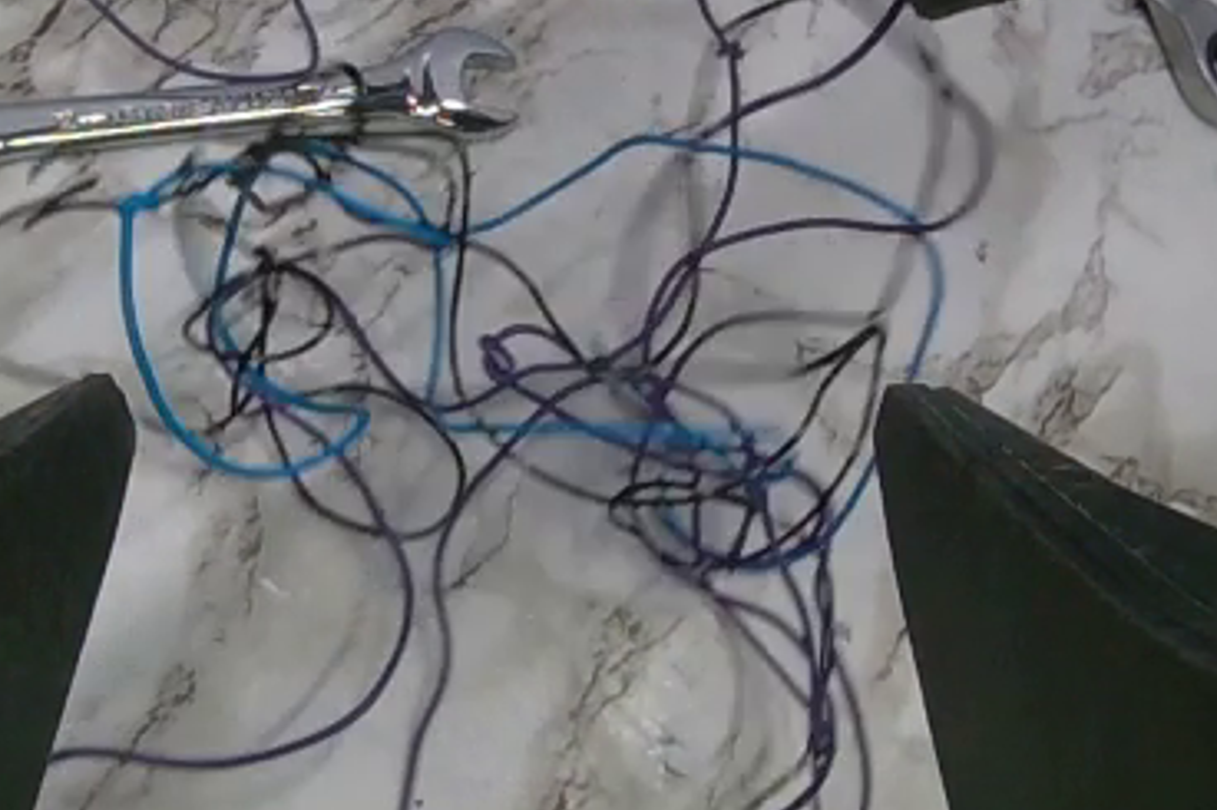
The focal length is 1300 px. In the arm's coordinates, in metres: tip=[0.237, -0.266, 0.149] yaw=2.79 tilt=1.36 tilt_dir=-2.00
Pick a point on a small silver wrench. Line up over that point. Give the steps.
Small silver wrench: at (411, 94)
Spot straight below the gripper: (300, 632)
Offset right in the image ≈ 0.013 m
Offset up in the image ≈ 0.126 m
Image right, in the arm's axes = (cos(yaw), sin(yaw)) = (cos(2.79), sin(2.79)) = (-0.939, 0.344)
Image up, in the arm's axes = (-sin(yaw), cos(yaw)) = (-0.344, -0.939)
Move = offset right × image right + offset up × image up = 0.013 × (-0.939, 0.344) + 0.126 × (-0.344, -0.939) = (-0.056, -0.114) m
Target = tip + move = (0.237, -0.266) + (-0.056, -0.114) = (0.181, -0.380) m
Length of the move = √((-0.056)² + (-0.114)²) = 0.127 m
Lined up before moving (within 0.02 m)? 0.127 ≥ 0.02, so no
